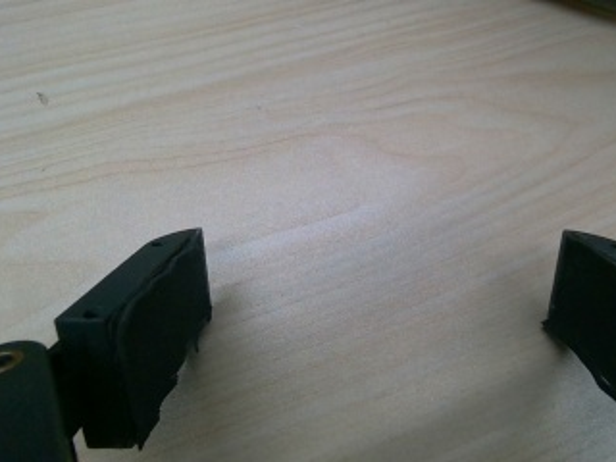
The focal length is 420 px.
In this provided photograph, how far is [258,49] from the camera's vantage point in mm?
147

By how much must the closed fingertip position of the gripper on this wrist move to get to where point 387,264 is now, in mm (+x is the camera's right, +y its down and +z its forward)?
(2, 1, -5)

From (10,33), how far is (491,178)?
17.4 cm

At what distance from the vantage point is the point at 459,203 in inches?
4.47

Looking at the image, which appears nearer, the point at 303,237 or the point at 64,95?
the point at 303,237

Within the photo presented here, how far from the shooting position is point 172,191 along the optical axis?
4.82 inches

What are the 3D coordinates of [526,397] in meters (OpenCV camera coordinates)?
(0.049, 0.038, 0.090)

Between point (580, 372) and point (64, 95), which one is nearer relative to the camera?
point (580, 372)

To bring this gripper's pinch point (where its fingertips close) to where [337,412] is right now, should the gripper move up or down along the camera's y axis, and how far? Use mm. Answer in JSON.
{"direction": "down", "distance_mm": 33}

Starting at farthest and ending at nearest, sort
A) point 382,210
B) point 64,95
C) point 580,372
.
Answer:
point 64,95 > point 382,210 > point 580,372

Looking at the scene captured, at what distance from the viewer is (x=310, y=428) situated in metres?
0.092

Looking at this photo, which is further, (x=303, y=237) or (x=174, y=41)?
(x=174, y=41)

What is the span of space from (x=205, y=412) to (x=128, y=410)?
3.3 centimetres

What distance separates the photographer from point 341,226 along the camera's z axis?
11.3cm

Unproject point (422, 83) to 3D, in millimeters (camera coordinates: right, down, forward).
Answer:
(38, -48, 134)

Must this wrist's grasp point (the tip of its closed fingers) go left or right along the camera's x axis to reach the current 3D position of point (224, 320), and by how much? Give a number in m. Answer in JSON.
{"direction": "left", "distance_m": 0.039}

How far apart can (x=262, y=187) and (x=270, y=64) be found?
0.162 ft

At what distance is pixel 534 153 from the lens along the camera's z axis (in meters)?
0.119

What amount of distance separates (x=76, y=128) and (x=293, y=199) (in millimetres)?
74

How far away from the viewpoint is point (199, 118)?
134mm

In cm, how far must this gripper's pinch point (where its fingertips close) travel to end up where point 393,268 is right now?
0.7

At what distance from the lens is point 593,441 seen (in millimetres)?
85

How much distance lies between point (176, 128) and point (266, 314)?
0.221 ft

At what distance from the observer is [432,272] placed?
105mm

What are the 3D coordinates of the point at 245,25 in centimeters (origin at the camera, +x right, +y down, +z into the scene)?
(-2.2, -7.4, 15.2)

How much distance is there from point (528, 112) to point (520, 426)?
92 mm

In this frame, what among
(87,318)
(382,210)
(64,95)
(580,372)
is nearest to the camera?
(87,318)
